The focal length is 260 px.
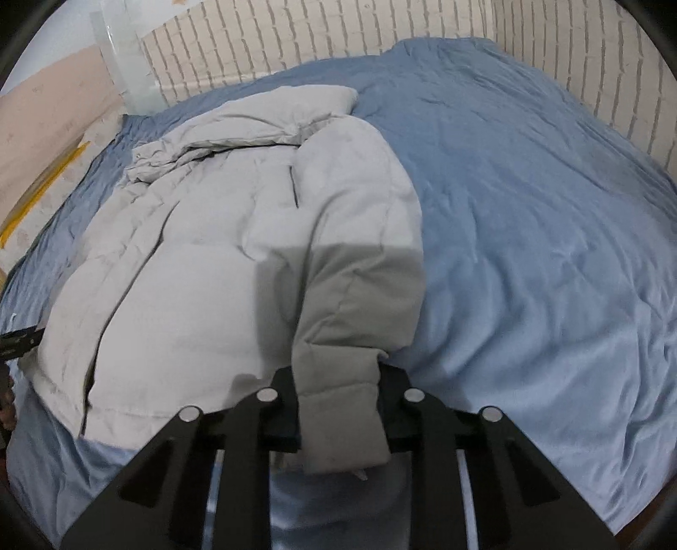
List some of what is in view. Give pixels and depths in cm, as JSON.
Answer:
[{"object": "sleeve cuff", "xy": [343, 423], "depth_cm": 7.2}, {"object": "jacket", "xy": [237, 237], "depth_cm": 18.0}, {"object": "blanket", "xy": [529, 254], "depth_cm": 19.5}]

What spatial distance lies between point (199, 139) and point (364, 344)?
1.274 ft

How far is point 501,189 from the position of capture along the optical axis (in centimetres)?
24.6

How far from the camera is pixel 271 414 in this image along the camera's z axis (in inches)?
2.83

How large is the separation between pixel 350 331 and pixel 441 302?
0.377 feet

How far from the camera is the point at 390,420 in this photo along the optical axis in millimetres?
70

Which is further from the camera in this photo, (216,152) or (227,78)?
(227,78)

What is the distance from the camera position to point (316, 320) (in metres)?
0.100

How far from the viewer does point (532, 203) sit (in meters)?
0.229

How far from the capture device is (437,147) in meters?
0.305

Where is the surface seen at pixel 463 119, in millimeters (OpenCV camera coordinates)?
(215, -282, 354)

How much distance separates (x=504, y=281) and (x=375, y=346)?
0.155 meters

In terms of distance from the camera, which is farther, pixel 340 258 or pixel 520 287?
pixel 520 287

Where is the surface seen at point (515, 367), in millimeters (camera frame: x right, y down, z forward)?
(122, 61, 144)

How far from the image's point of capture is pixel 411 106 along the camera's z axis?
40.7 centimetres

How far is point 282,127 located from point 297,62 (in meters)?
1.046

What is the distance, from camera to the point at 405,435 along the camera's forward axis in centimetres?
6.4

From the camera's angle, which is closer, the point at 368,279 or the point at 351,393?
the point at 351,393
